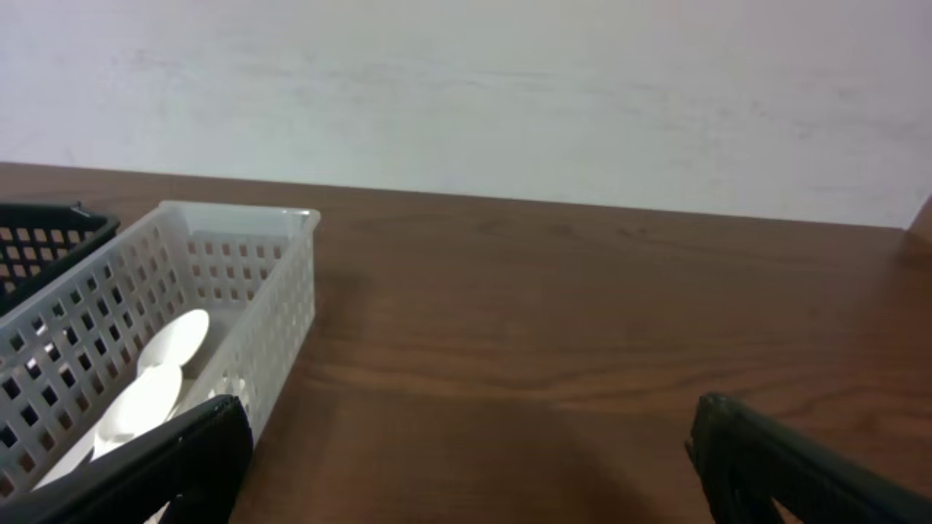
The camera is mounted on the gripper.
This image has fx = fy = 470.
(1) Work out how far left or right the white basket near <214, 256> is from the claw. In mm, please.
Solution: 189 mm left.
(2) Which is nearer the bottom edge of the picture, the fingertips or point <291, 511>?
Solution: Point <291, 511>.
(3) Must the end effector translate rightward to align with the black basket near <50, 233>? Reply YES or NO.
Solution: NO.
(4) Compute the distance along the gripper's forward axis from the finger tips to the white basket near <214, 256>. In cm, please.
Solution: Roughly 25.3 cm.
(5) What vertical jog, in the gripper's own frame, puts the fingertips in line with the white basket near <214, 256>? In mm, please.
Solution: 75 mm down.
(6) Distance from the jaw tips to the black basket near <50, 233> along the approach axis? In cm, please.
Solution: Roughly 24.1 cm.
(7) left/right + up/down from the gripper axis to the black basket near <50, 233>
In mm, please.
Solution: 299 mm left, then 52 mm down.
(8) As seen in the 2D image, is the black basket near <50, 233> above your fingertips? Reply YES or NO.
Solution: YES.
